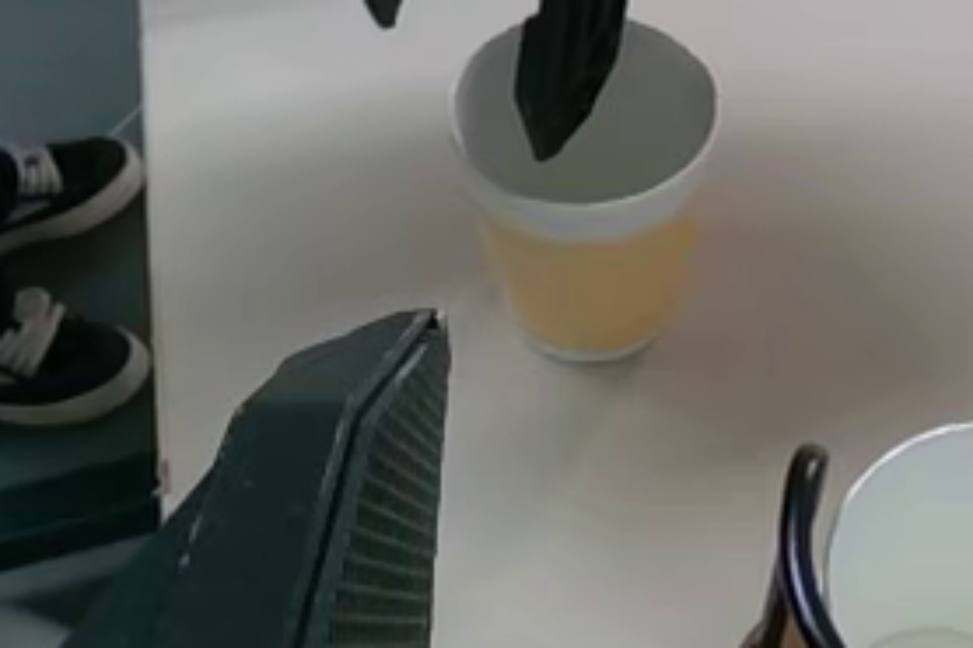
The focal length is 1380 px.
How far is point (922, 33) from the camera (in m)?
0.49
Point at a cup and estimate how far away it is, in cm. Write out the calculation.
Position in the image: (593, 229)
Endpoints: (470, 192), (694, 192)
Span in pixels = 694 - 470 = 224 px
True span ≈ 5.7 cm
Distance from the camera = focal length × true span / span in pixels = 1380 × 5.7 / 224 = 35.1 cm
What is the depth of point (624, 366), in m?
0.41
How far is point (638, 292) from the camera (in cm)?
38.1
